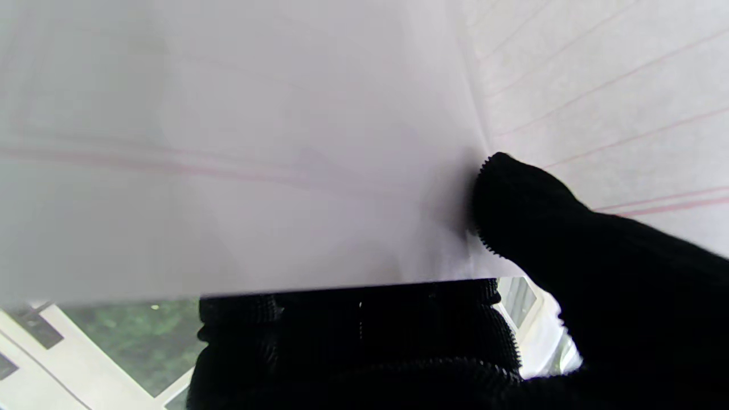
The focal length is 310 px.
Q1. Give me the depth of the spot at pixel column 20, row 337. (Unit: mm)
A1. Somewhere near 281 mm.

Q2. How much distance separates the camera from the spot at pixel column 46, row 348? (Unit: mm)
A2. I'd say 290 mm.

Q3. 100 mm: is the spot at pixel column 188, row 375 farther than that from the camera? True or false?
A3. True

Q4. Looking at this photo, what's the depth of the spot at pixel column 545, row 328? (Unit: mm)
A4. 636 mm or so.

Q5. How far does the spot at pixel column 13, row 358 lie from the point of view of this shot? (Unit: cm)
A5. About 28.0 cm.

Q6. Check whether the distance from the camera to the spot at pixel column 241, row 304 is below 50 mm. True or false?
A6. False

